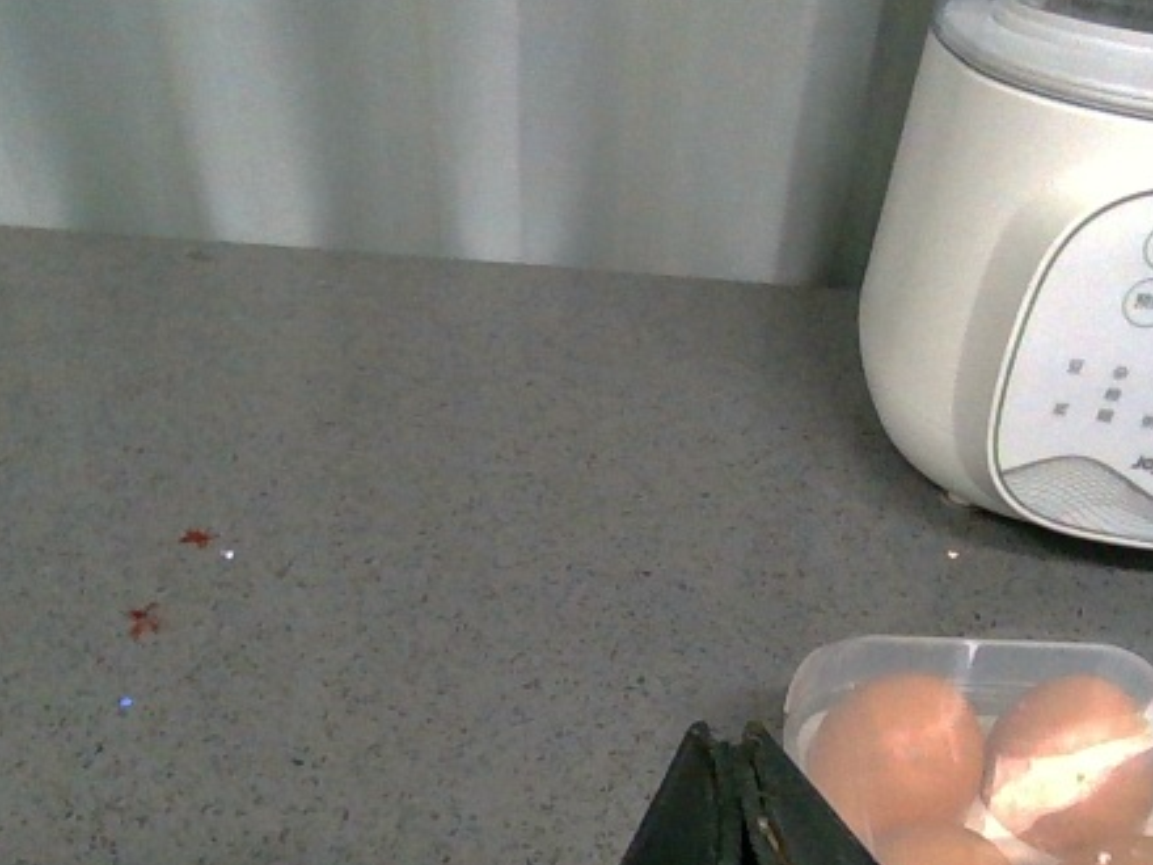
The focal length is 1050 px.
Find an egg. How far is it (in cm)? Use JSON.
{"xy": [1075, 748], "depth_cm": 24.4}
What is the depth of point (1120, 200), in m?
0.32
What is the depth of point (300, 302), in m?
0.58
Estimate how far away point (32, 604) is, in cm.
35.0
